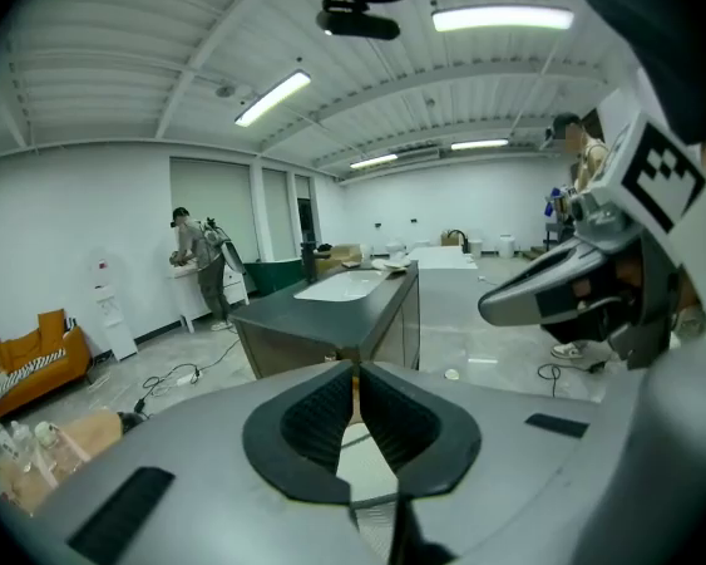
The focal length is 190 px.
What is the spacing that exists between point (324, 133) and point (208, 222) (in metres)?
2.542

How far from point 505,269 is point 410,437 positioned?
4182mm

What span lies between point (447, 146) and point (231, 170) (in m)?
4.438

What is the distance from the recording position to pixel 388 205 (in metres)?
4.988

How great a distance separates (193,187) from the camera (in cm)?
225.2

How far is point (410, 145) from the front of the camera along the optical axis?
3.548m

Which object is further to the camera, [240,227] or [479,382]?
[240,227]

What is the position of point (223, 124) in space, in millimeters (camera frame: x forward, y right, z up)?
(1958, -1945, 2312)

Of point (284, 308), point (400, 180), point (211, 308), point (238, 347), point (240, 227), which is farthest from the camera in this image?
point (400, 180)

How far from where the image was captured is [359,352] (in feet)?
1.174

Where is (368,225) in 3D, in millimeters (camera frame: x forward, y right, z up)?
(5453, 448, 1699)

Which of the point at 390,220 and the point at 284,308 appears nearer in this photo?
the point at 284,308

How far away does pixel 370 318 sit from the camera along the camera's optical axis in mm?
453

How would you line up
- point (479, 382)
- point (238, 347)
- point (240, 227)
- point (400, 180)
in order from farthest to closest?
1. point (400, 180)
2. point (240, 227)
3. point (238, 347)
4. point (479, 382)

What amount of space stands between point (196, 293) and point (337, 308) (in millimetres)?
2529

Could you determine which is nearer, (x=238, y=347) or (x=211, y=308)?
(x=238, y=347)

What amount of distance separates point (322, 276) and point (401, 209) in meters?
4.636

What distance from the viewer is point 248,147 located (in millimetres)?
2677

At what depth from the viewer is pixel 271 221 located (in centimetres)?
366.7

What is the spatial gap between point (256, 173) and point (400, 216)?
3.704 metres

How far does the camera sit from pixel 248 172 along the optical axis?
3.084 metres

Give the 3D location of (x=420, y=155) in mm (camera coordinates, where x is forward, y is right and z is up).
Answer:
(3716, 1579, 2948)

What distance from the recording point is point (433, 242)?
479.7cm
